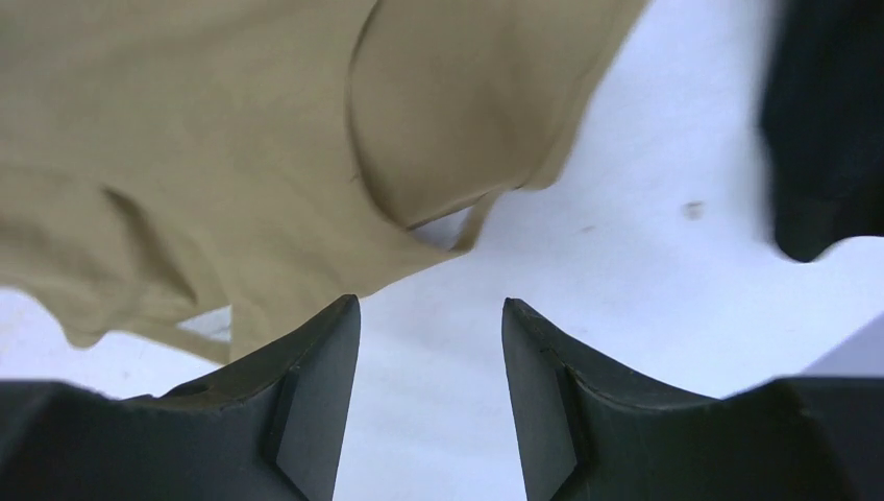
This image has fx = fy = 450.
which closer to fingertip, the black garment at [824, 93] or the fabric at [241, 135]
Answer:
fabric
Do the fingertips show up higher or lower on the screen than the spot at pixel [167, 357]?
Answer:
higher
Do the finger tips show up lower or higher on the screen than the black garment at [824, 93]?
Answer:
lower
